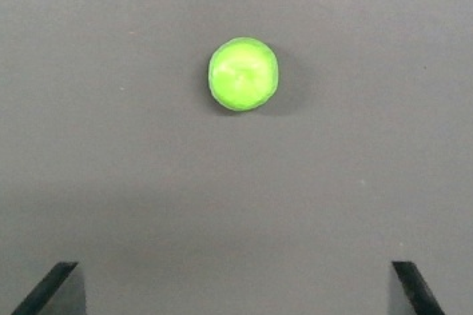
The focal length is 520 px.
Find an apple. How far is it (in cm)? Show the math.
Position in the image: (245, 74)
Opposite edges: (243, 38), (243, 111)
Size in pixels = 111 - 38 = 73 px
True size ≈ 7.2 cm
Distance from the camera = focal length × true size / size in pixels = 520 × 7.2 / 73 = 51.3 cm
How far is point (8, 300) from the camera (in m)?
0.60
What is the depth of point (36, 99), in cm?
58.3
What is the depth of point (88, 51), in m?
0.58
